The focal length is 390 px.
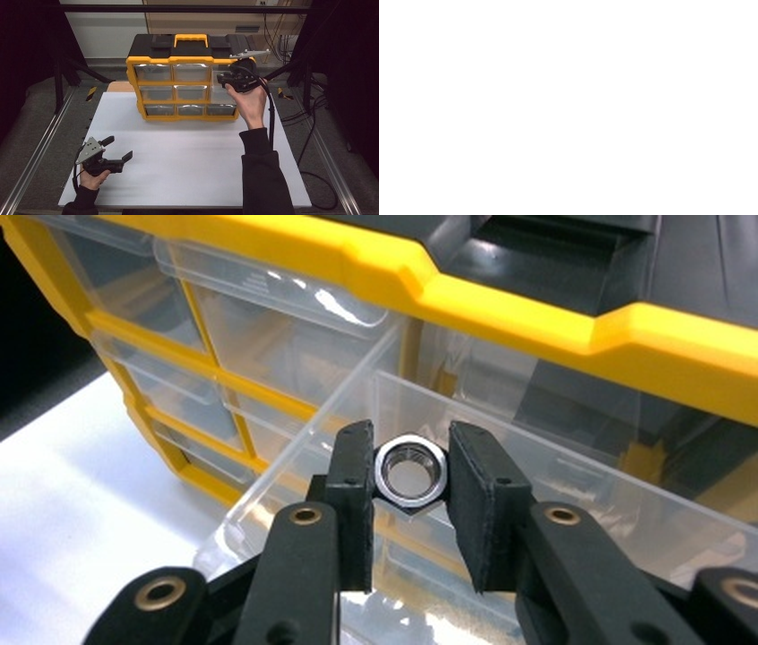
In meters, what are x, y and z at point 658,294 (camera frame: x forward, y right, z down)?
(0.111, 0.081, -0.039)

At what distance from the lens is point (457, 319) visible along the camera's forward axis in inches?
4.82

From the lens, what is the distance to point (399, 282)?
0.406 ft

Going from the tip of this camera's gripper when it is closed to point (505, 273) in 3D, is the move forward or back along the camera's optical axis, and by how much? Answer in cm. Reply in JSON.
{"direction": "forward", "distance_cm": 2.1}

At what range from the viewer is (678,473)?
16.1 cm

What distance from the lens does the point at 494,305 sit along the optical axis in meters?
0.120

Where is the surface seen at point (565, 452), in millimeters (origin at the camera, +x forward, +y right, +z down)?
(107, 52, 6)

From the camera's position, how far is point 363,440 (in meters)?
0.094

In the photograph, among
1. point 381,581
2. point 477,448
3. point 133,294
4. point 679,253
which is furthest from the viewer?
point 381,581

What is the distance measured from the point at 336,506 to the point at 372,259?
0.086m

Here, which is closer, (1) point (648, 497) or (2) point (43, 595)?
(1) point (648, 497)

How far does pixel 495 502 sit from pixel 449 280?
0.083 meters

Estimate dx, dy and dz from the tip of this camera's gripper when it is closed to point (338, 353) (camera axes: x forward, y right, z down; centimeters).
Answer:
(6.6, -2.7, -4.1)

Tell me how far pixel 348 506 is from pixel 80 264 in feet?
0.881

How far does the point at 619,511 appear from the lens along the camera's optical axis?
0.111 m

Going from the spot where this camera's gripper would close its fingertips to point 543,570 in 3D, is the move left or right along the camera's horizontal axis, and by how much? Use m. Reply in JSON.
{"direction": "right", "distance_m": 0.018}

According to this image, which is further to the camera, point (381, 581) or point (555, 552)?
point (381, 581)

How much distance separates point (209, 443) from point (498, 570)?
0.290 m

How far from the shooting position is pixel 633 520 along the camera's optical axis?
0.111 metres

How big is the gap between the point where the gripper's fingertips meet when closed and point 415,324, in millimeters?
57

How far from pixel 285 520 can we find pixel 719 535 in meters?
0.109

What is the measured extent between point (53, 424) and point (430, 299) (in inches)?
21.76

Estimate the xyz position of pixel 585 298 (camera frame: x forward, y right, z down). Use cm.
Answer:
(12.4, 6.6, -4.2)

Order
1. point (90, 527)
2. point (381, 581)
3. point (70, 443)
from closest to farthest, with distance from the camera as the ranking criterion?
point (381, 581) → point (90, 527) → point (70, 443)

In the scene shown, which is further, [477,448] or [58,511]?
[58,511]

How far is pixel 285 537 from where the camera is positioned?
2.53 inches

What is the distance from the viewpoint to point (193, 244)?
0.534 ft
